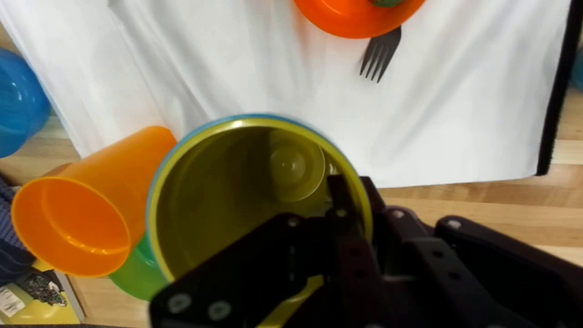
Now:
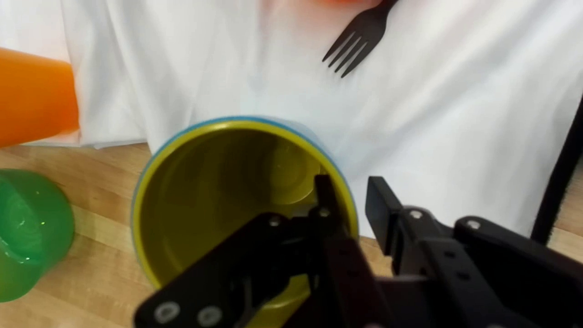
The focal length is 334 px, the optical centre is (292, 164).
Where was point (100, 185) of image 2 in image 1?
hidden
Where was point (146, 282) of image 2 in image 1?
hidden
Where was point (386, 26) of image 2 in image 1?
[401, 32]
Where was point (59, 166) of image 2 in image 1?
hidden
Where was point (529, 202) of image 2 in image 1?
[534, 130]
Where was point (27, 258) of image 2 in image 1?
hidden
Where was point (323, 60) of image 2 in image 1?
[358, 72]
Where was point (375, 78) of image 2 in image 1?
[400, 73]
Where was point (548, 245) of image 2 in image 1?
[553, 156]
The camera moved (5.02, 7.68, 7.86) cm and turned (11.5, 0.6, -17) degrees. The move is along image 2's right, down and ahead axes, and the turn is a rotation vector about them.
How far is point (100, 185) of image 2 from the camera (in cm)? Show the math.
In image 1: hidden, so can't triangulate
Estimated depth ≈ 30.7 cm
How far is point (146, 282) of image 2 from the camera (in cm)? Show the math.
In image 1: hidden, so can't triangulate
Estimated depth ≈ 31.9 cm
